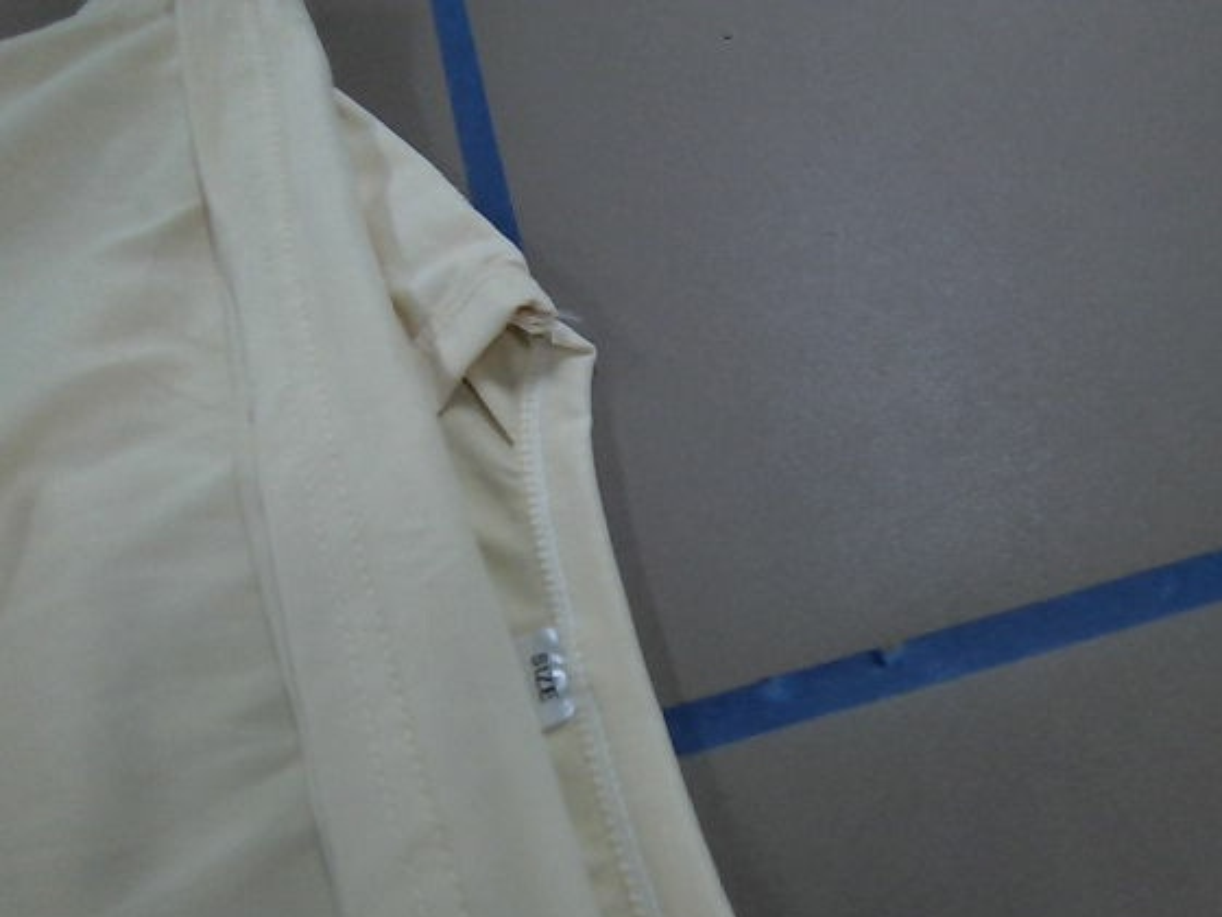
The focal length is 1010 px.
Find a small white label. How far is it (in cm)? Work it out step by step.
Position in the image: (540, 649)
Opposite edges: (535, 632), (562, 722)
Span in the image = √((562 - 535)² + (722 - 632)²) = 94 px
Real span ≈ 2.0 cm
Distance = focal length × real span / span in the image = 1010 × 2.0 / 94 = 21.5 cm
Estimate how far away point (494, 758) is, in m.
0.18
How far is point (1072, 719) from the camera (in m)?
0.19
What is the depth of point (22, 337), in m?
0.25
